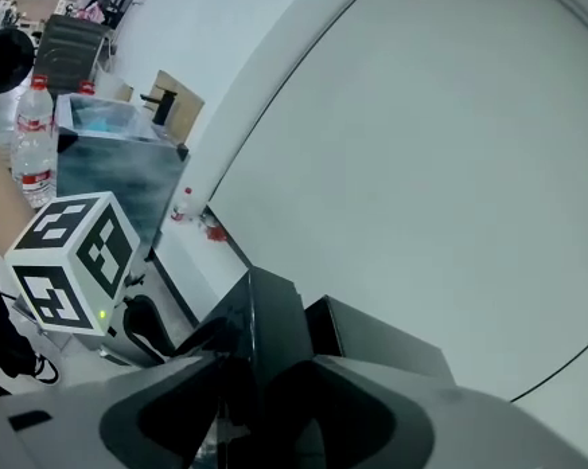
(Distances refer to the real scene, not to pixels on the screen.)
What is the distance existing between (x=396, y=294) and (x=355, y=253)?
0.220m

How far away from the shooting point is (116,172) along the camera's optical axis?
0.595 metres

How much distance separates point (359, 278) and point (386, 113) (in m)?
0.622

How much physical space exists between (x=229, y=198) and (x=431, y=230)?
36.11 inches

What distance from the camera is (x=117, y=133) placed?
1.773 ft

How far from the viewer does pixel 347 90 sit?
2.381 feet

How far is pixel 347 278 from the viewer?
0.804 metres

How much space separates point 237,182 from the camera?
1.010m

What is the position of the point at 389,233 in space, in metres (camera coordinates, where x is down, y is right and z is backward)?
(-0.010, 0.346, -0.721)

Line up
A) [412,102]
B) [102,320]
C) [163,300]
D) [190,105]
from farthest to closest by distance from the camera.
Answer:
[163,300] → [190,105] → [412,102] → [102,320]

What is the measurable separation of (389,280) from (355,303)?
0.163m

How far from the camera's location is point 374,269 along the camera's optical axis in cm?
75.3

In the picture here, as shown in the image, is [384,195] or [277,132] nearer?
[384,195]

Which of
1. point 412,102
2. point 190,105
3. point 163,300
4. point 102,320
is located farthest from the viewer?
point 163,300

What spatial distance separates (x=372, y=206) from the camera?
0.741 m

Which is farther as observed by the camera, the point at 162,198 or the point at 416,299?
the point at 162,198

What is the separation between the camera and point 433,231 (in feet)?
2.137

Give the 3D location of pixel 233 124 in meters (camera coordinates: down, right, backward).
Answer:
(-0.517, -0.264, -0.868)

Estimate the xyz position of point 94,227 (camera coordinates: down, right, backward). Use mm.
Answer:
(-8, -122, -92)

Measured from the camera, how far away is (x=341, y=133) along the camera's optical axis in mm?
762

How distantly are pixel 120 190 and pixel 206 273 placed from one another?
56.2 cm

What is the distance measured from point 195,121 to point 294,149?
0.458 m

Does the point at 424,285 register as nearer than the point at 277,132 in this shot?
Yes
